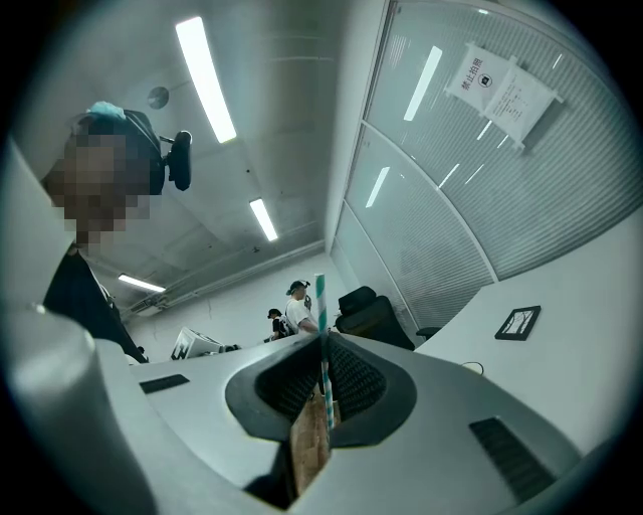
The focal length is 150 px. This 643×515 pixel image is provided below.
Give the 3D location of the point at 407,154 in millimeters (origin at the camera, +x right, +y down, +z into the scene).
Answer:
(605, -759, 904)

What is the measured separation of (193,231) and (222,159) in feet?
5.999

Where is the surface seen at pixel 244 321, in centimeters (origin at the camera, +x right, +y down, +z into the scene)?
(-203.8, 161.0, 346.5)

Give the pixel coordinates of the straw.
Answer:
(322, 306)

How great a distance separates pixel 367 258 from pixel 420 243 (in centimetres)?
104.1

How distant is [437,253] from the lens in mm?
1019

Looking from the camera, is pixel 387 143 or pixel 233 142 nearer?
pixel 387 143

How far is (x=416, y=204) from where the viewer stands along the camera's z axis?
104.7 cm

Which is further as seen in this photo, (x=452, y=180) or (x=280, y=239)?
(x=280, y=239)

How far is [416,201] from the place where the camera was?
103.3 cm

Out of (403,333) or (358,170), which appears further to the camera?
(358,170)

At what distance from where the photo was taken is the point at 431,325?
129.9 cm

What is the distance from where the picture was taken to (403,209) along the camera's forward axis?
3.933 ft

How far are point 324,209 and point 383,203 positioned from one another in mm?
1974

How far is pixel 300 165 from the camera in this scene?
2.619 m

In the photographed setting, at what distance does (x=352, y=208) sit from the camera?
2.051 m

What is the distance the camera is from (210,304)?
3605 mm

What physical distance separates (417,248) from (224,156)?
9.587 ft
